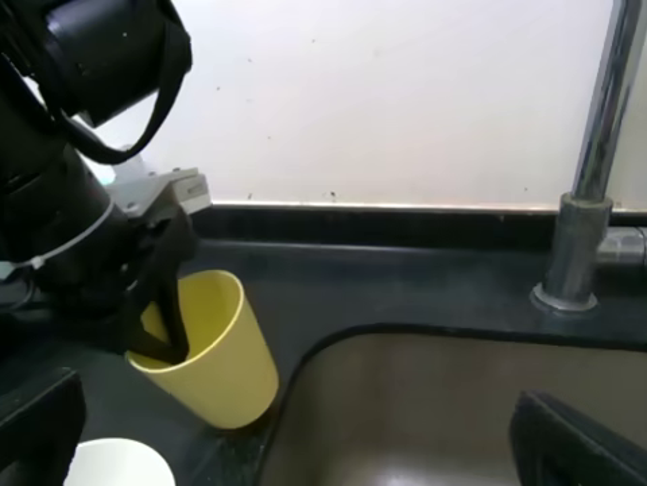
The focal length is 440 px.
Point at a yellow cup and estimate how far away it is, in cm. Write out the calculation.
Position in the image: (223, 382)
Endpoints: (180, 402), (251, 308)
Apparent span = √((251 - 180)² + (402 - 308)²) = 118 px
Real span ≈ 6.6 cm
Depth = focal length × real span / apparent span = 440 × 6.6 / 118 = 24.6 cm
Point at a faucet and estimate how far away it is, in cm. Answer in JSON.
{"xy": [564, 290], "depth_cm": 37.1}
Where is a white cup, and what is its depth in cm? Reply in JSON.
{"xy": [115, 461], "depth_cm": 26.1}
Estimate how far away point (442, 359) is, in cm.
34.4
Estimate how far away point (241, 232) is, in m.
0.528
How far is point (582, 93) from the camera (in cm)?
40.3
